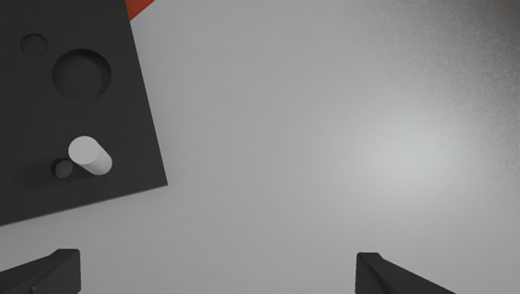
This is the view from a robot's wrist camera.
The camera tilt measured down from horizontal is 73°.
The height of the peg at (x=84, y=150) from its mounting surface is 0.059 metres.
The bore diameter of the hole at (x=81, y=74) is 0.051 metres.
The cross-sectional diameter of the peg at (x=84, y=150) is 0.021 metres.
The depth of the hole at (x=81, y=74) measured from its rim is 0.012 metres.
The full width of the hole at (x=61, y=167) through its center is 0.018 metres.
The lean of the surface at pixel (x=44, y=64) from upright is 90°.
